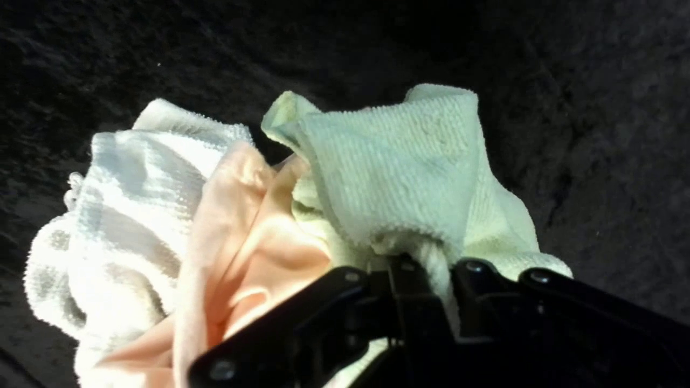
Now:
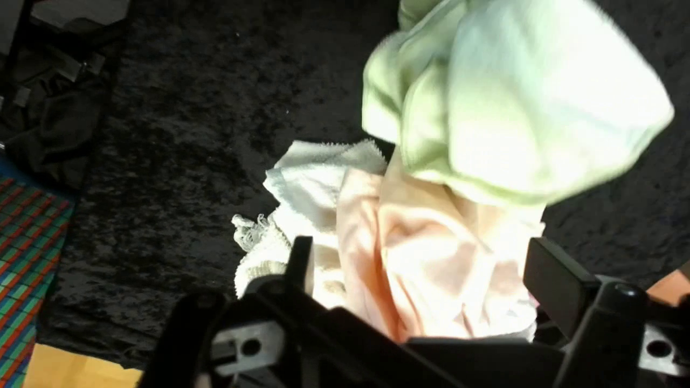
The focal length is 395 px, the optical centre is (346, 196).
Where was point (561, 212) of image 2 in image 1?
hidden
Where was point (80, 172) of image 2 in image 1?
hidden
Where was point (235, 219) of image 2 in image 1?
[72, 178]
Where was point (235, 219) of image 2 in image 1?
[72, 177]
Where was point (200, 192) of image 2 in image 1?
[41, 134]
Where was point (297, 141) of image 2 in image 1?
[160, 101]
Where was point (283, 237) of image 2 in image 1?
[114, 211]
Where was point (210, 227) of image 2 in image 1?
[44, 183]
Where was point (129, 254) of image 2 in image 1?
out of view
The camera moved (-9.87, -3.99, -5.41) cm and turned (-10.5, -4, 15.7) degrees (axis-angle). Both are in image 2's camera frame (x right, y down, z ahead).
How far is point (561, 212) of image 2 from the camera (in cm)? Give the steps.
Match in image 1: hidden, so can't triangulate
Estimated depth: about 40.5 cm
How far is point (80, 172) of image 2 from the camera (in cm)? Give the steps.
Match in image 1: hidden, so can't triangulate
Estimated depth: about 133.6 cm
